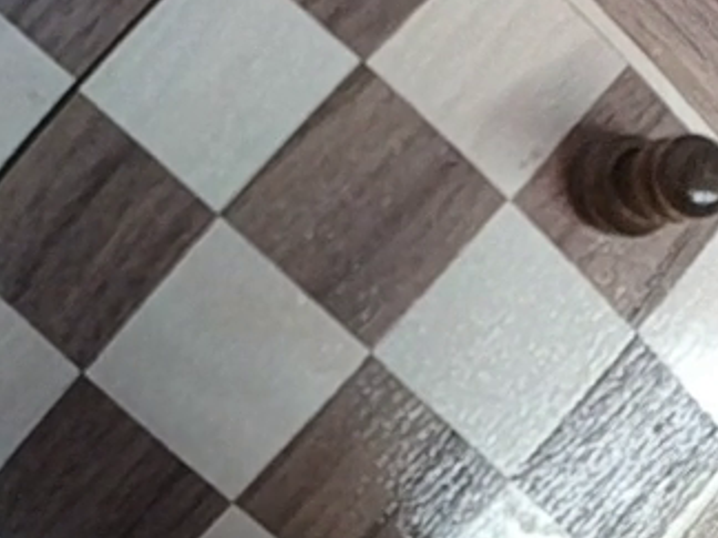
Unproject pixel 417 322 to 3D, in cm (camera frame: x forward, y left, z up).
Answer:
(10.9, -0.9, -0.8)

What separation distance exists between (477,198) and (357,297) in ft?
0.076

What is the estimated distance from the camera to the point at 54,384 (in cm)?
10.3

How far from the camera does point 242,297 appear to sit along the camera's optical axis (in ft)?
0.347

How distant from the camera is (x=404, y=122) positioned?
108mm

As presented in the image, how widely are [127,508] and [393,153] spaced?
66 millimetres

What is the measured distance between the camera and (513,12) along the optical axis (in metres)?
0.109

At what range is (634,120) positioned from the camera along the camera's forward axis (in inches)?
4.41

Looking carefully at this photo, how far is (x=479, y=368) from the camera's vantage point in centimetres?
11.0

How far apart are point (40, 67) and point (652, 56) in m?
0.095

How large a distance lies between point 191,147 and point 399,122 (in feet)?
0.099

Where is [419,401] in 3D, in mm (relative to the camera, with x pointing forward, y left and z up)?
(109, -9, -20)

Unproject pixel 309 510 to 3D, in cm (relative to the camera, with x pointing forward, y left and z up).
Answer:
(10.8, 0.7, -3.6)

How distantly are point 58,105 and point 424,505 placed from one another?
0.082 metres

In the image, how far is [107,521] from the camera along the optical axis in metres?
0.104

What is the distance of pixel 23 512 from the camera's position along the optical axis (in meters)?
0.103

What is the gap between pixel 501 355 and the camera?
0.363 ft

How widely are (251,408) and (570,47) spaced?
0.241 feet
